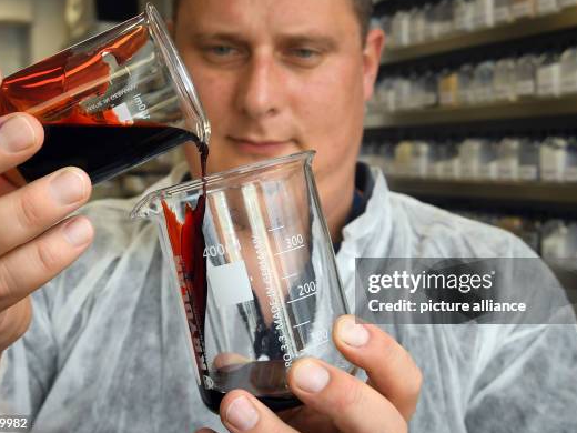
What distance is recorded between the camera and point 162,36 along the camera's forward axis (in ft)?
2.70

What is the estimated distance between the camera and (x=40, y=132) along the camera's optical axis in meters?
0.73

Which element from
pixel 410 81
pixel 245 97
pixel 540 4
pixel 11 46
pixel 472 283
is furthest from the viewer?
pixel 11 46

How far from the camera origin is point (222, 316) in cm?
79

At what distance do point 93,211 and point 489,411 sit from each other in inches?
37.3

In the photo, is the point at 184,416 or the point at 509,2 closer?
the point at 184,416

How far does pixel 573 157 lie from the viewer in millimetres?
2623

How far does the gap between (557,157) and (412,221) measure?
1.17 m

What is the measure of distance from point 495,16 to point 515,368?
194 cm

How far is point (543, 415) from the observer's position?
1.29m

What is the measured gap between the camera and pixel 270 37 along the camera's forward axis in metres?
1.38

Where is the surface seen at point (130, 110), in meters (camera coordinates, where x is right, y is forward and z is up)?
(-0.17, 0.80, 0.12)

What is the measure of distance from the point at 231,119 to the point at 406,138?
8.48 feet

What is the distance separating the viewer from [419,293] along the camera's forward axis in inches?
44.1

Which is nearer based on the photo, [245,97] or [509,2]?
[245,97]

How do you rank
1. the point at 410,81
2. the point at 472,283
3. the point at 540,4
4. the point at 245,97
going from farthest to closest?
the point at 410,81 → the point at 540,4 → the point at 245,97 → the point at 472,283

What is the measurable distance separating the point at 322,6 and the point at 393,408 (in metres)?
0.86

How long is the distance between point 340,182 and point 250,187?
795mm

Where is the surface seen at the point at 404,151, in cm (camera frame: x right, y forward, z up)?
(57, 357, 32)

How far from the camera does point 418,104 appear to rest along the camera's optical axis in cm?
343

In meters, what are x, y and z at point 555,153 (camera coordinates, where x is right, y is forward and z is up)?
(0.97, 2.65, 0.23)

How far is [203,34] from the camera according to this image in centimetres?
141
